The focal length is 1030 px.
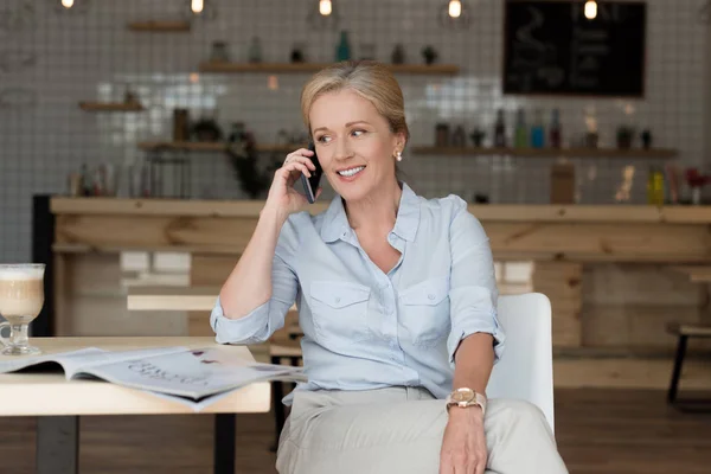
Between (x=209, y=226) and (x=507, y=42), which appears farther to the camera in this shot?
(x=507, y=42)

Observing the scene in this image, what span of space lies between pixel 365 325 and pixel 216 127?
5.49 metres

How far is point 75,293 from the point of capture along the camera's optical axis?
5.74 m

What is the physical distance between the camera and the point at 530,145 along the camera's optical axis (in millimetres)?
7227

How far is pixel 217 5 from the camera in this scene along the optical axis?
7.31 metres

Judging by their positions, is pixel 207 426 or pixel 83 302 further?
pixel 83 302

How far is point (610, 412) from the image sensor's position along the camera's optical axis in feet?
15.2

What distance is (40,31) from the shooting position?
24.0 ft

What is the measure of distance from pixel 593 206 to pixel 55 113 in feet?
12.9

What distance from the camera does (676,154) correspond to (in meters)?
7.30

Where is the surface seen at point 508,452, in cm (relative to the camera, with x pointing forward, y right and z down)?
(147, 22, 31)

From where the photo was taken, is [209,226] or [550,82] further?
[550,82]

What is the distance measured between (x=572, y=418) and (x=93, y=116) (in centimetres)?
433

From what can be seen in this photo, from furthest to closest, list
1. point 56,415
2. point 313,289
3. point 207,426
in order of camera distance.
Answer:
point 207,426, point 313,289, point 56,415

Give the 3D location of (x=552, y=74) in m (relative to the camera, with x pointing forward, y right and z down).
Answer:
(7.29, 1.40, -1.15)

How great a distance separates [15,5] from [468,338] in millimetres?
6416

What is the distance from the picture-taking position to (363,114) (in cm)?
189

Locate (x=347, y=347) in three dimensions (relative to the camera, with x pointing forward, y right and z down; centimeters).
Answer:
(183, -1, 20)

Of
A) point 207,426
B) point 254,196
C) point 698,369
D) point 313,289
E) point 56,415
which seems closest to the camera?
point 56,415

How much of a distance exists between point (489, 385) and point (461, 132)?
5256 mm

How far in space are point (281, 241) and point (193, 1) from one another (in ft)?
11.8

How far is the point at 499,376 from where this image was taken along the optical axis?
202 centimetres

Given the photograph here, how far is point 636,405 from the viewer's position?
482cm
